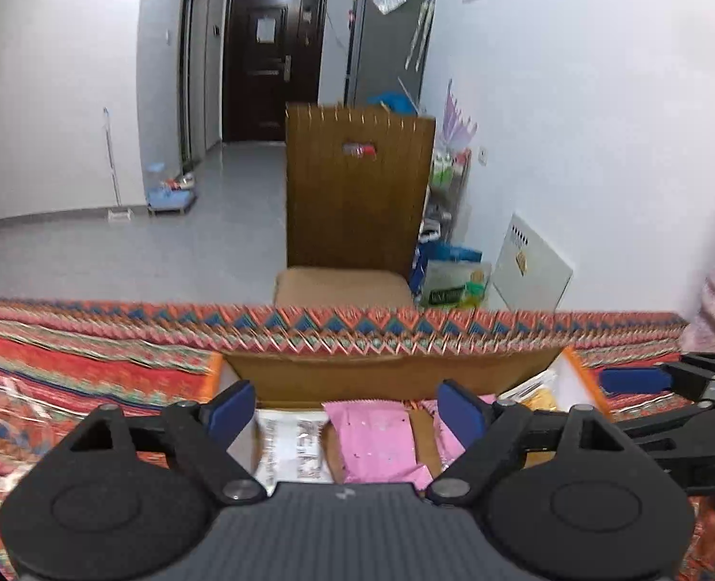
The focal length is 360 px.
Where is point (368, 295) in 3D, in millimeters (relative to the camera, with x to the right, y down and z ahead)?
(30, 12, 932)

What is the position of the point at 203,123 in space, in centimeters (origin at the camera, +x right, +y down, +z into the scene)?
(-166.3, -183.5, 335.0)

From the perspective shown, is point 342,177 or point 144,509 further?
point 342,177

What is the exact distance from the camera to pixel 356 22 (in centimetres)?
207.8

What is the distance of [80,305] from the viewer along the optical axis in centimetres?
37.4

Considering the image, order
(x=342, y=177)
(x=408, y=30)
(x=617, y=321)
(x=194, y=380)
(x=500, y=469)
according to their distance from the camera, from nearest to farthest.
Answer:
(x=500, y=469), (x=194, y=380), (x=617, y=321), (x=342, y=177), (x=408, y=30)

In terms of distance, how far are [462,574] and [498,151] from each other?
1650 mm

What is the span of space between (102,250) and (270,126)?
9.329ft

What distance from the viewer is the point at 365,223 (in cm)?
97.0

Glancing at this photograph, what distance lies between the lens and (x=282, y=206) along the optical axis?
2.526 m

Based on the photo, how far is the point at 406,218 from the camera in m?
0.976

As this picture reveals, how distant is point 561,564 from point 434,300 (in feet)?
5.005

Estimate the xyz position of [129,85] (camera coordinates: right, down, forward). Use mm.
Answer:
(-1468, -1351, 1693)

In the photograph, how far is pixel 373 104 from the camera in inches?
92.85

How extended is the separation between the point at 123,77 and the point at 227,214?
1.274 metres

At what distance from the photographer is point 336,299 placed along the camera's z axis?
0.901 metres

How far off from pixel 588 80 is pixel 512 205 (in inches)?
24.78

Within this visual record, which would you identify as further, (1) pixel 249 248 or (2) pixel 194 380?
(1) pixel 249 248

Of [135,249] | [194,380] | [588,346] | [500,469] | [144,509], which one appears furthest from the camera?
[135,249]

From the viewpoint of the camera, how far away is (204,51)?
114.09 inches

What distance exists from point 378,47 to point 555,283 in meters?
2.161

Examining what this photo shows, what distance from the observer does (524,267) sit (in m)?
1.228

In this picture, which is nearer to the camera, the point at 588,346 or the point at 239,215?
the point at 588,346
